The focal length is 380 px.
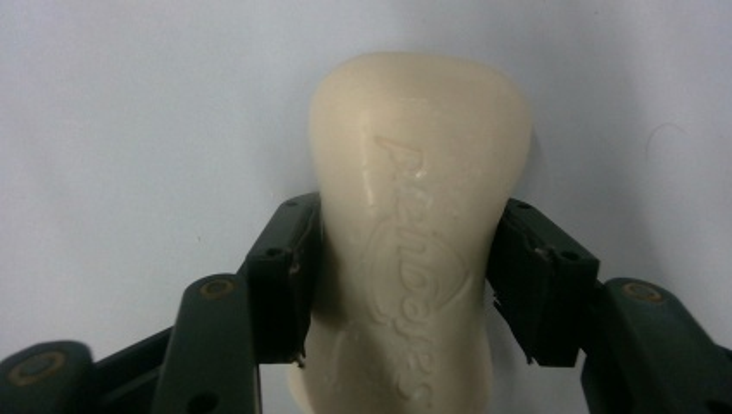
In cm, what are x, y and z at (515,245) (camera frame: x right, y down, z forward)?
(3.2, 0.8, 7.8)

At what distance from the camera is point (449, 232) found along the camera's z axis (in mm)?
70

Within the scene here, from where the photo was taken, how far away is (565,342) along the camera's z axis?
0.233ft

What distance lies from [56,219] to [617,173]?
0.166 m

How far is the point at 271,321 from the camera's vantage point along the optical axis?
0.227ft

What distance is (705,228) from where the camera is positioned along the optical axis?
0.353ft

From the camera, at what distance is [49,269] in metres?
0.114

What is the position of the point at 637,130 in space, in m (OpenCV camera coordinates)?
(0.077, -0.022, 0.104)

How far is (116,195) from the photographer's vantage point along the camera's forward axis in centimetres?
11.1

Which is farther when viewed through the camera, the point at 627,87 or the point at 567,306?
the point at 627,87

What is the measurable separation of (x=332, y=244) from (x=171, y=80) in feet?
0.235

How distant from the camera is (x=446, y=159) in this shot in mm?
67

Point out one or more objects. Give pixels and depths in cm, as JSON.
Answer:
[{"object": "cream soap bar", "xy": [415, 173], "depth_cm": 6.7}]

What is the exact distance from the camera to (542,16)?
0.332 ft

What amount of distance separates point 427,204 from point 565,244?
0.094 ft

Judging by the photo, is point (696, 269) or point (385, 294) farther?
point (696, 269)

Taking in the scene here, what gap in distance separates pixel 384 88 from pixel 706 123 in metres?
0.098
